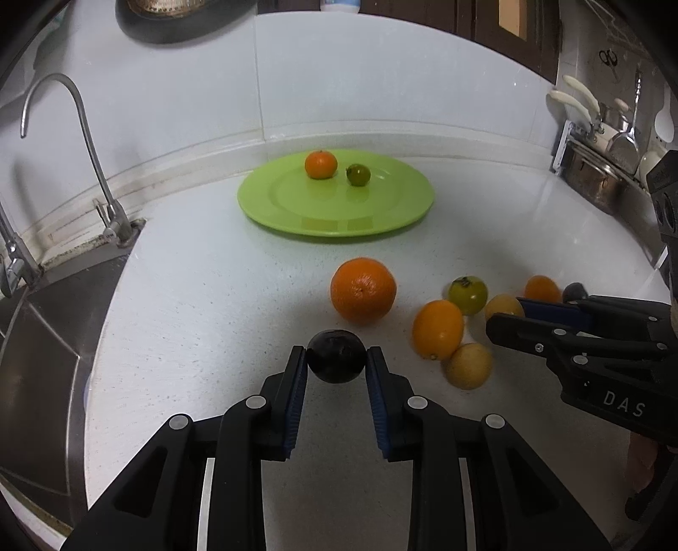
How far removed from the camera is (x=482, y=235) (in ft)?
0.794

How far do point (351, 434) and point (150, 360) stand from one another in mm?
144

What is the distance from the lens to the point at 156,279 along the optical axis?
0.653 feet

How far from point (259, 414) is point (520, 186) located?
1.656 feet

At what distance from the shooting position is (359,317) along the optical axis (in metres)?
0.152

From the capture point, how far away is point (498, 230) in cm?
25.1

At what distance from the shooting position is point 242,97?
274 millimetres

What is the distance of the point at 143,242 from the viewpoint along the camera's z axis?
0.794 ft

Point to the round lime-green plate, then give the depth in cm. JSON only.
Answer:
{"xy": [293, 212], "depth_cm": 25.0}

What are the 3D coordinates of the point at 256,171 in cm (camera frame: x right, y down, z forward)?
(-10.1, -14.7, 29.7)

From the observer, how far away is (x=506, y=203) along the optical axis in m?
0.301

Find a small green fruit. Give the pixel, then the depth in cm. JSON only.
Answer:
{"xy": [358, 175], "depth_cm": 28.3}

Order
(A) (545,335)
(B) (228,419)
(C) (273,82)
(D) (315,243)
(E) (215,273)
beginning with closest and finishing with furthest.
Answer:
1. (B) (228,419)
2. (A) (545,335)
3. (E) (215,273)
4. (D) (315,243)
5. (C) (273,82)

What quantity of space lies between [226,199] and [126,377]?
23.7 cm

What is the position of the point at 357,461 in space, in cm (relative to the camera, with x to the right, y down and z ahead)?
(1.1, 8.8, 11.1)

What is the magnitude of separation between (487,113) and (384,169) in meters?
0.305

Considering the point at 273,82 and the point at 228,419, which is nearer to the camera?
the point at 228,419

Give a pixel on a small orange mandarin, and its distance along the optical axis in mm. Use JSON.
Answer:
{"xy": [321, 164], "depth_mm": 292}

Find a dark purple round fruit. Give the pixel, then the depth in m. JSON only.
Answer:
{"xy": [336, 356], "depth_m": 0.110}

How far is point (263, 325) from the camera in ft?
0.552

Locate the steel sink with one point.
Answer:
[47, 322]

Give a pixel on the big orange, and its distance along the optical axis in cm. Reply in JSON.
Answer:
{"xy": [363, 289], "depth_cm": 14.7}

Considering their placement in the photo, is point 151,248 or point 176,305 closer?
point 176,305
